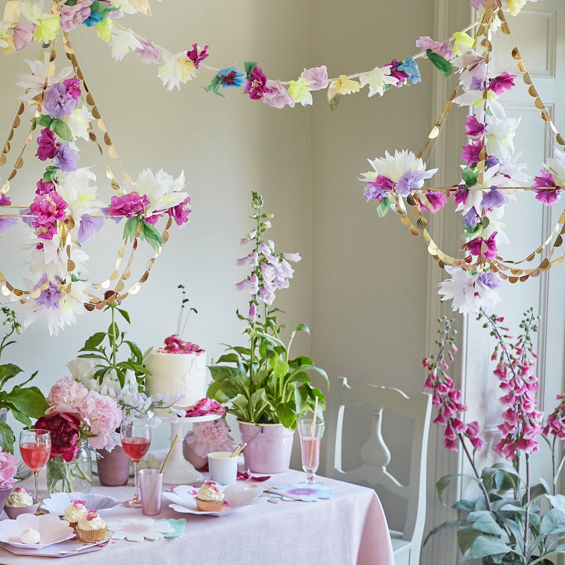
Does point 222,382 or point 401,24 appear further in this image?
point 401,24

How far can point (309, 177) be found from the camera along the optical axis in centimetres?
315

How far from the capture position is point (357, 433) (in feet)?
9.70

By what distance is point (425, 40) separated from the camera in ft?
4.90

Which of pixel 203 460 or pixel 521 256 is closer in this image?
pixel 203 460

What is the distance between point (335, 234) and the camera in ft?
10.1

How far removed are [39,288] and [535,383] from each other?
1.76 m

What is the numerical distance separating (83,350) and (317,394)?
28.7 inches

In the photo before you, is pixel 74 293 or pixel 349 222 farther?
pixel 349 222

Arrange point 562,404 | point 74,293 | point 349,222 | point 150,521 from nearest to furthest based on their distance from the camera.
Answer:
point 74,293, point 150,521, point 562,404, point 349,222

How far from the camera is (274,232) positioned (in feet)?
9.92

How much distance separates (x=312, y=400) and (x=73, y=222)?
1.10 metres

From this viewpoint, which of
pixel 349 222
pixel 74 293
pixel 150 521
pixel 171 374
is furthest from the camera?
pixel 349 222

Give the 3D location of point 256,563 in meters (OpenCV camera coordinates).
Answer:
(-0.06, 0.68, 1.72)

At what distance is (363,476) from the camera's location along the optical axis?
251 cm

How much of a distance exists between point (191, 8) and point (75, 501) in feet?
6.19

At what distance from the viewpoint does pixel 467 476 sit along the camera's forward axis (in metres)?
2.50

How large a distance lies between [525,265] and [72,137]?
1.84 m

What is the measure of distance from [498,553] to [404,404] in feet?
1.81

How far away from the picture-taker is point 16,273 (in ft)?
7.62

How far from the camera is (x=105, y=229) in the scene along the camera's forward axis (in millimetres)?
2504

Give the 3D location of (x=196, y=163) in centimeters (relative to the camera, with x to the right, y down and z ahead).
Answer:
(-33, -46, 274)

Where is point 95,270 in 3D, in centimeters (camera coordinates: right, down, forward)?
(-65, -4, 249)
